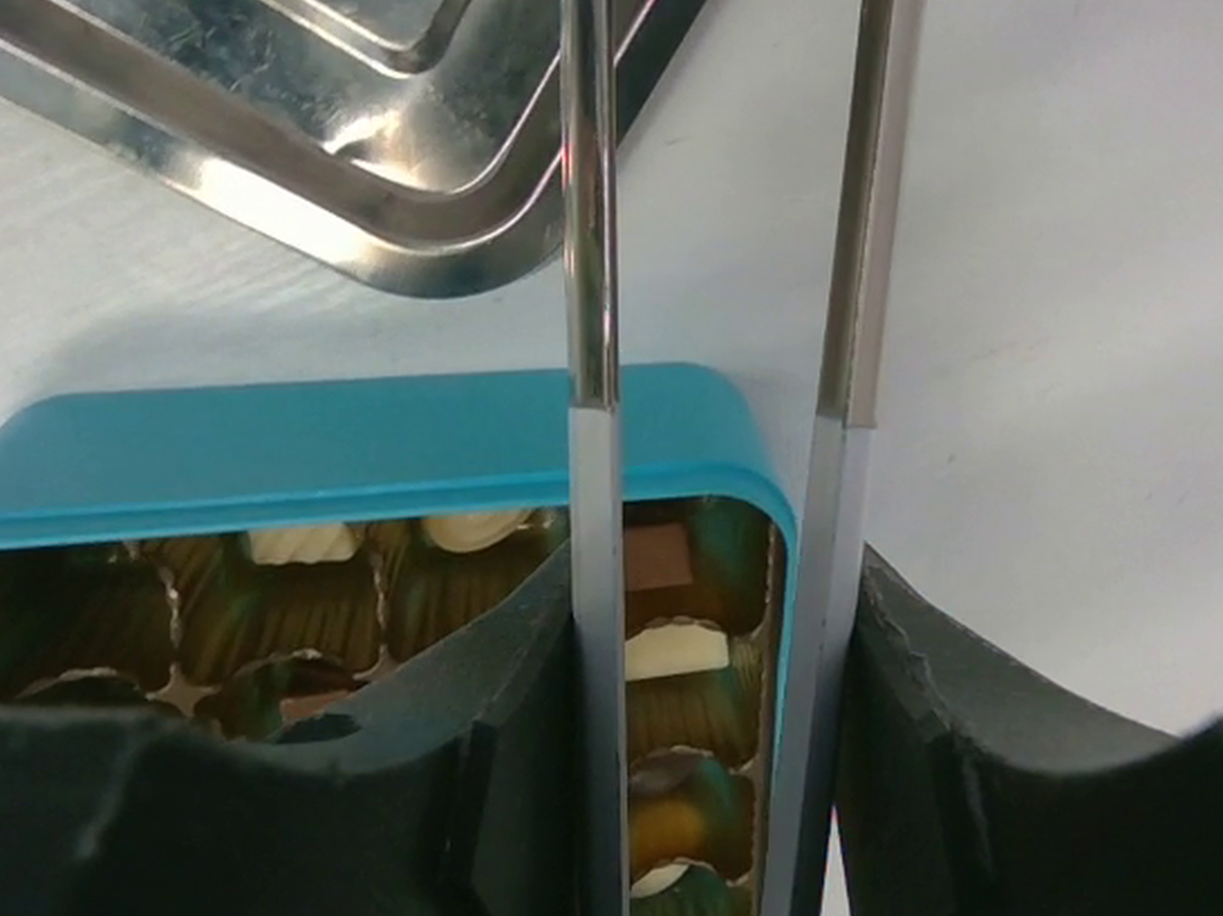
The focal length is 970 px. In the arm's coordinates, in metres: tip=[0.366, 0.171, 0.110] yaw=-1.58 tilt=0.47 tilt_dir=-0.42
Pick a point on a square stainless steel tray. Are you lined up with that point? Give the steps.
Square stainless steel tray: pixel (292, 43)
Going straight down, the gripper lands at: (714, 542)
Error right in the image ~ -0.069 m
Error up in the image ~ 0.064 m
Image right, in the arm's axes = (cos(yaw), sin(yaw)) = (cos(-1.58), sin(-1.58)) = (-0.009, -1.000)
Image up, in the arm's axes = (-sin(yaw), cos(yaw)) = (1.000, -0.009)
Move = error right * image right + error up * image up = -0.069 * (-0.009, -1.000) + 0.064 * (1.000, -0.009) = (0.065, 0.068) m
Goal = tip + move = (0.366, 0.171) + (0.065, 0.068) = (0.431, 0.239) m
Length of the move = sqrt(0.065**2 + 0.068**2) = 0.094 m
Lined up (within 0.02 m)? 0.094 >= 0.02, so no
